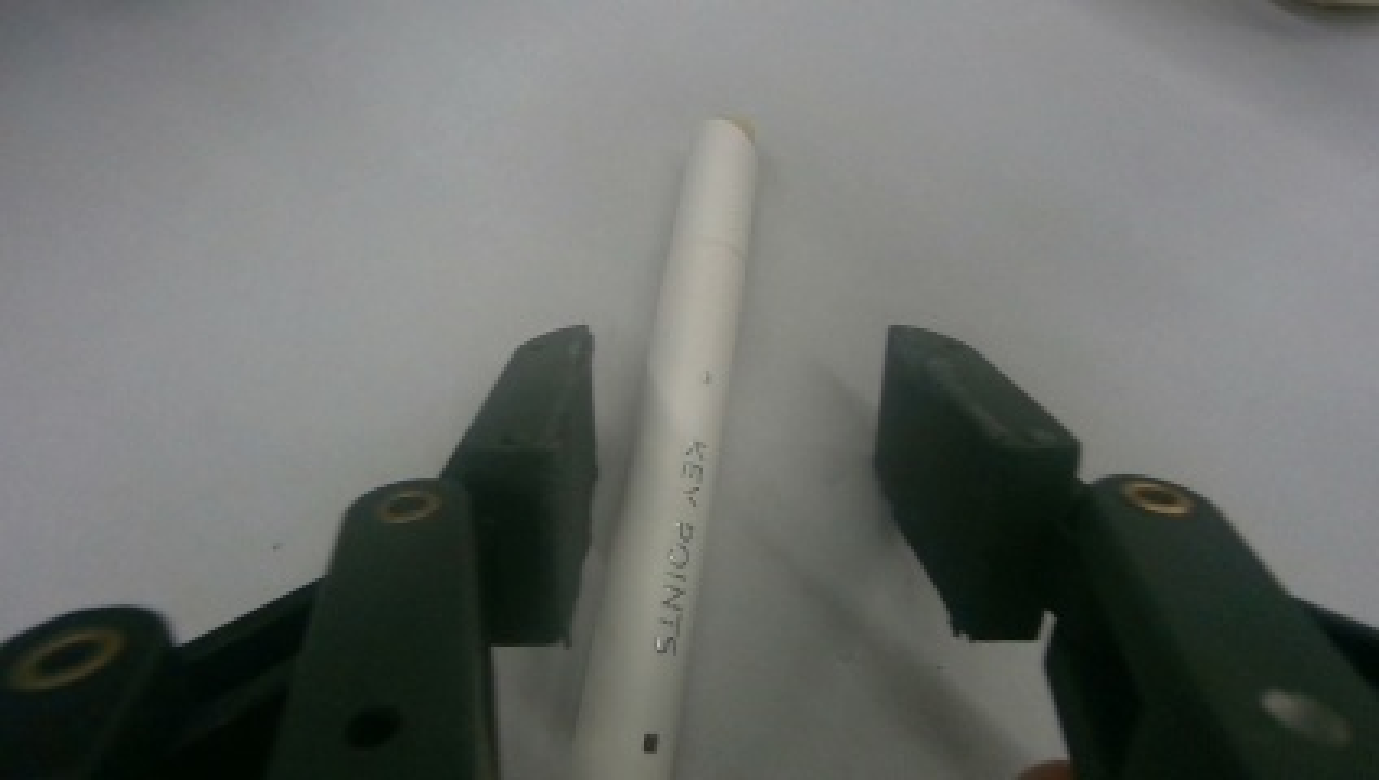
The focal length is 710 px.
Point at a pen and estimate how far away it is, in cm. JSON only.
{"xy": [694, 440], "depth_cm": 9.5}
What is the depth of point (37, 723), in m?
0.046
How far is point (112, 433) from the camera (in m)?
0.105
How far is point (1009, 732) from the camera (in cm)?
9.2
